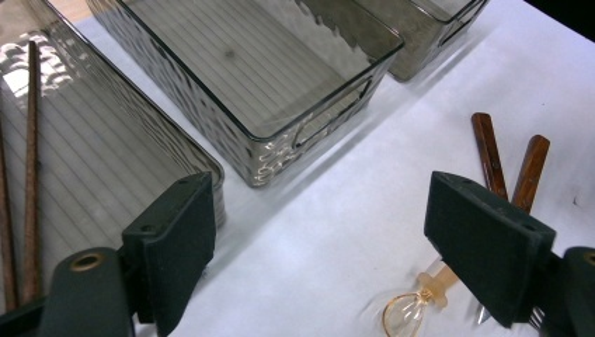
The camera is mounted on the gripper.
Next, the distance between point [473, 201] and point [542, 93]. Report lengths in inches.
14.6 in
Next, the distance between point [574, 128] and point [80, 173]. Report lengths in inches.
18.9 in
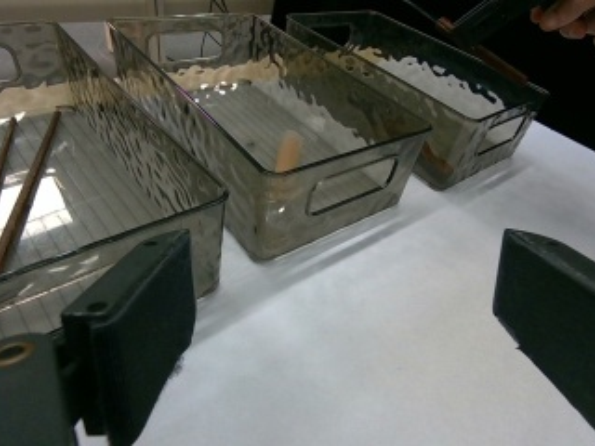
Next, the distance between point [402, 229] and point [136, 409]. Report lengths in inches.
11.2 in
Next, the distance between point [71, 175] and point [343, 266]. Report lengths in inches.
8.5 in
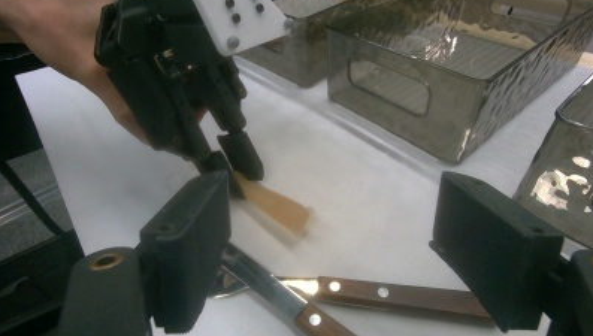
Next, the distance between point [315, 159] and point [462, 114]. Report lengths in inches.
4.6 in
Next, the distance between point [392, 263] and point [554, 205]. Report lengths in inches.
4.2 in
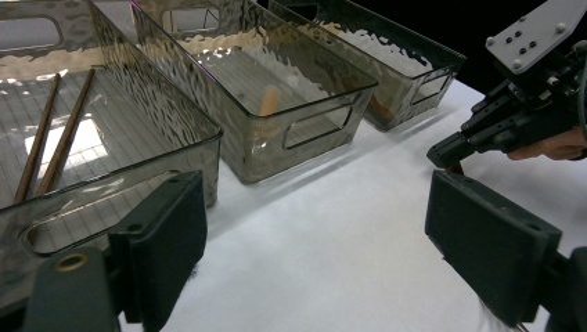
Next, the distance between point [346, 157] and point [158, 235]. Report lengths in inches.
10.9 in
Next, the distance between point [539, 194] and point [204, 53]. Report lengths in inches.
18.4 in
